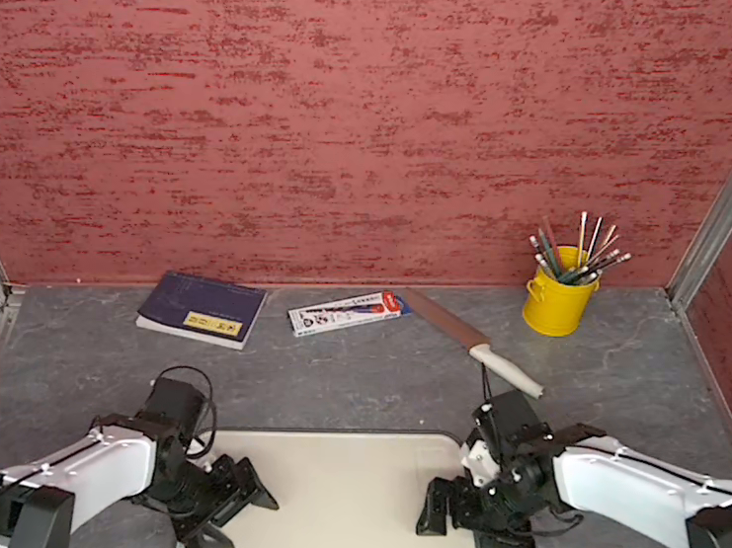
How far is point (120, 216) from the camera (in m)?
1.16
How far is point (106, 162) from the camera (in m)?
1.07
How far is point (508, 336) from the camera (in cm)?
117.5
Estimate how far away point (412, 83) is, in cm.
96.9
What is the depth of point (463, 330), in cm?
118.4
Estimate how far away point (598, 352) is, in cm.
115.7
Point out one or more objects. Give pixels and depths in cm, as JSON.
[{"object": "white toothpaste box", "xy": [311, 320], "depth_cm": 117.3}, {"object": "pens in cup", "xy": [592, 259], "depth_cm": 111.2}, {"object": "dark blue notebook", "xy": [219, 314], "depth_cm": 118.2}, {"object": "yellow pen cup", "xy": [552, 305], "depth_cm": 113.3}]
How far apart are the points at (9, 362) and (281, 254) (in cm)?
47.5
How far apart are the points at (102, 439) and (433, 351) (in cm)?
64.1
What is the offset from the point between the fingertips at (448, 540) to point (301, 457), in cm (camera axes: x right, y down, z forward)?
-19.1, -9.2, 10.6
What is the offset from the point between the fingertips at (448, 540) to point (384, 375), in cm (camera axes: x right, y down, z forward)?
-6.2, -20.8, 19.7
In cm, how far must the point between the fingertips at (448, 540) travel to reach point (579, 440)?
29.5
